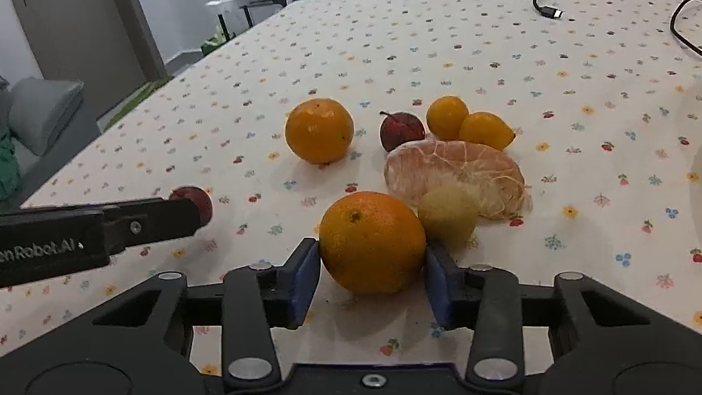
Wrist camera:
Is the orange near 372,242 more than 7 cm wide from edge to edge? Answer in JSON.
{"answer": false}
Relative to the orange near 372,242, where is the yellow-green fruit near 447,212 along the camera's left/right, up/down and forward/back axes? Report lengths in centimetres. Use signs: + is left and up and forward. Answer in JSON.
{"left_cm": -3.0, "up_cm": 0.4, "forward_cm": 3.8}
